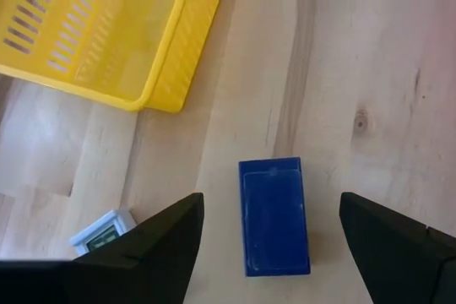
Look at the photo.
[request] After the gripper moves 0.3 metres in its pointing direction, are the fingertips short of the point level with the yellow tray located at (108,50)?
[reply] No
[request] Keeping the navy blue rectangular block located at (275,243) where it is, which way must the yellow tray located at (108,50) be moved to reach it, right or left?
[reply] Right
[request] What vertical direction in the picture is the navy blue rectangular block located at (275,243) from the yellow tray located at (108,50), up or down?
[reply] Down
